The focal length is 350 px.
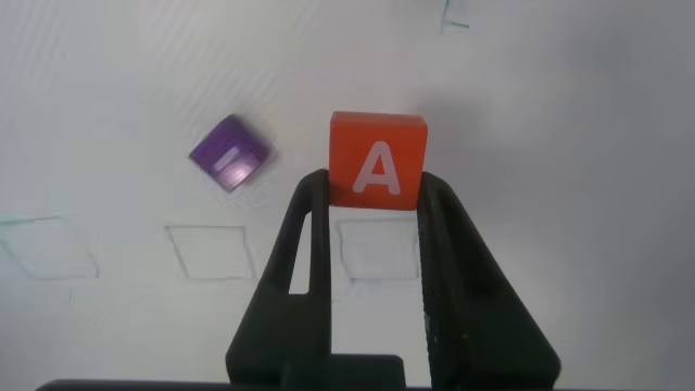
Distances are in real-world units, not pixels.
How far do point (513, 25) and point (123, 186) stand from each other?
0.23 metres

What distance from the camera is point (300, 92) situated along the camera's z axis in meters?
0.18

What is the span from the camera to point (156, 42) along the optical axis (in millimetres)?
177

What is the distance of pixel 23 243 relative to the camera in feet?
0.79

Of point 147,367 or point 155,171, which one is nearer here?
point 155,171

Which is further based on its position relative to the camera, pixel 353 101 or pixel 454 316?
pixel 353 101

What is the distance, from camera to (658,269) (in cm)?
22.4

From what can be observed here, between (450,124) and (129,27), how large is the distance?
0.17 m

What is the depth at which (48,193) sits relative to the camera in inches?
8.73

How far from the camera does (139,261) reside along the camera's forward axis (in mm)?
243

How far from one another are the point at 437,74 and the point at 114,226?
221 mm

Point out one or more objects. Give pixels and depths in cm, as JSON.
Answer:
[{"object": "block", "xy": [378, 161], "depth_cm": 11.4}]

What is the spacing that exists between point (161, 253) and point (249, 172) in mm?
101

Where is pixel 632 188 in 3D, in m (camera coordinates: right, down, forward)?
(0.165, -0.006, 0.200)

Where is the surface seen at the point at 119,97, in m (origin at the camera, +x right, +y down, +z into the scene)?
(-0.123, -0.056, 0.191)

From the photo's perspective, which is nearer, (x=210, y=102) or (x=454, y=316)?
(x=454, y=316)

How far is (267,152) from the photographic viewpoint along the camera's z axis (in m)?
0.20

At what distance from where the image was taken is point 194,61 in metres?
0.18
